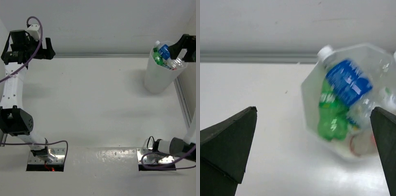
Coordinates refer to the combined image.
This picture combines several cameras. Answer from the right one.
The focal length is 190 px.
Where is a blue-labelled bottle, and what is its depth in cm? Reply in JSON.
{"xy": [348, 81], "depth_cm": 32.2}
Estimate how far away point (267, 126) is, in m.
0.629
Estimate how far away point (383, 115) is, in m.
0.122
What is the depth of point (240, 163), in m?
0.114
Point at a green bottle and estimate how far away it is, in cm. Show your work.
Position in the image: (330, 115)
Edge pixels: (319, 109), (347, 110)
Span in pixels = sqrt((347 - 319)**2 + (110 - 109)**2) = 28 px
Real span ~ 5.3 cm
Distance from the camera = focal length * real span / span in pixels = 190 * 5.3 / 28 = 36.0 cm
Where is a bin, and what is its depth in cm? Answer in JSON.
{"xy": [305, 95], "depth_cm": 36.2}
